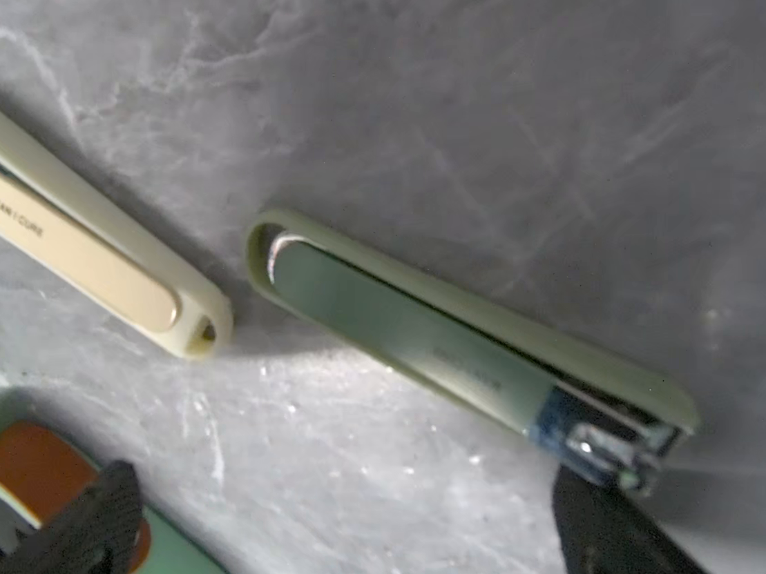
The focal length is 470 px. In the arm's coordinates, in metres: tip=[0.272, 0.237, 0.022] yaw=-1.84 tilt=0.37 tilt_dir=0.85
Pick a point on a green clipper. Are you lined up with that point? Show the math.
Green clipper: at (468, 333)
Spot straight below the gripper: (347, 433)
Offset right in the image ~ 0.025 m
Offset up in the image ~ 0.032 m
Image right, in the arm's axes = (cos(yaw), sin(yaw)) = (cos(-1.84), sin(-1.84)) = (-0.266, -0.964)
Image up, in the arm's axes = (-sin(yaw), cos(yaw)) = (0.964, -0.266)
Move = offset right * image right + offset up * image up = 0.025 * (-0.266, -0.964) + 0.032 * (0.964, -0.266) = (0.024, -0.033) m
New position = tip + move = (0.272, 0.237) + (0.024, -0.033) = (0.296, 0.204) m
Distance to move = sqrt(0.024**2 + (-0.033)**2) = 0.041 m
Lined up (within 0.02 m)? 0.041 >= 0.02, so no
